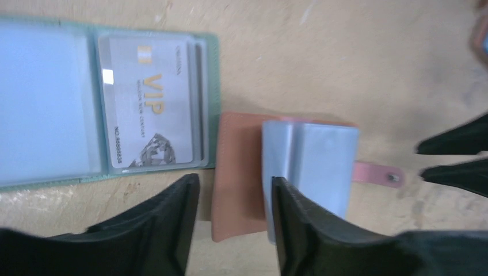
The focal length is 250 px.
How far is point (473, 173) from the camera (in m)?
0.19
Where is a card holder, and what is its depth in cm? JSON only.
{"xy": [110, 92], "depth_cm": 15.8}
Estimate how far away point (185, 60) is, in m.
0.17
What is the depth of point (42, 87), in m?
0.15
